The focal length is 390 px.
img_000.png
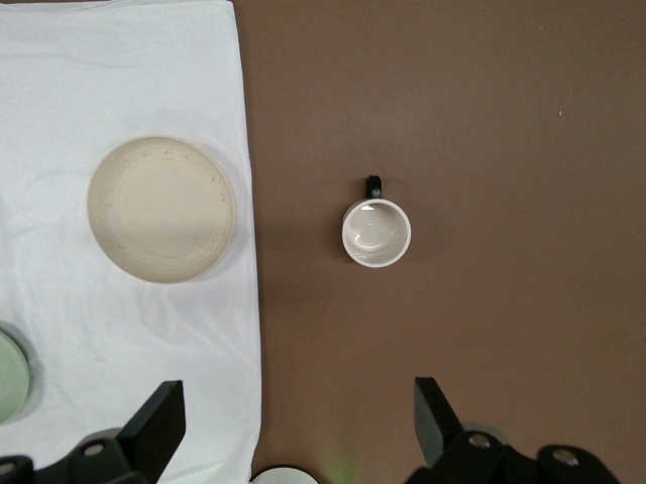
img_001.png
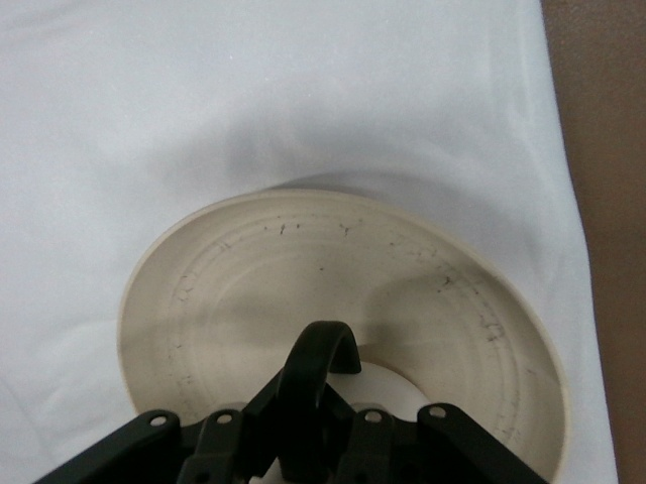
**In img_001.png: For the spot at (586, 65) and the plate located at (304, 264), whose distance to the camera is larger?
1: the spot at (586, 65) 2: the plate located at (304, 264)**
2

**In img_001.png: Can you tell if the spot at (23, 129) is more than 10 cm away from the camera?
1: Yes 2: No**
1

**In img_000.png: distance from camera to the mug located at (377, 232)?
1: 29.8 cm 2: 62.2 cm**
2

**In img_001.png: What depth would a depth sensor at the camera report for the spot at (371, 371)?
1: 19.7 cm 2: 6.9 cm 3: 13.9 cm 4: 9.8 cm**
1

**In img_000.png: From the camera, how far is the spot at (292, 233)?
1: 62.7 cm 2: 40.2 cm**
1

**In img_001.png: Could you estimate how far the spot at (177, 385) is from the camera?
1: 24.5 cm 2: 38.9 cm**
1

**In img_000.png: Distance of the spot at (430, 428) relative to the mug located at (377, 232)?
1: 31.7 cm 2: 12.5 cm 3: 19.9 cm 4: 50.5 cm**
4

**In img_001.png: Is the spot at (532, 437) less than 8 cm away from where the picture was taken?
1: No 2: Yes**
1

